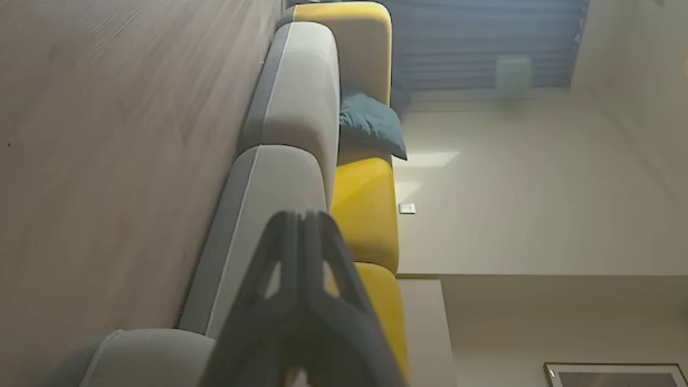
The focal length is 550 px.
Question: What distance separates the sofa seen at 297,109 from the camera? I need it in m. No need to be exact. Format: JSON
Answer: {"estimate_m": 2.1}

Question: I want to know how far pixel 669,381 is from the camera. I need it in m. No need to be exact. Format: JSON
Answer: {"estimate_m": 2.4}

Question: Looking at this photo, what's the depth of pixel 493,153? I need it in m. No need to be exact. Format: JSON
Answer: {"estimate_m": 3.3}

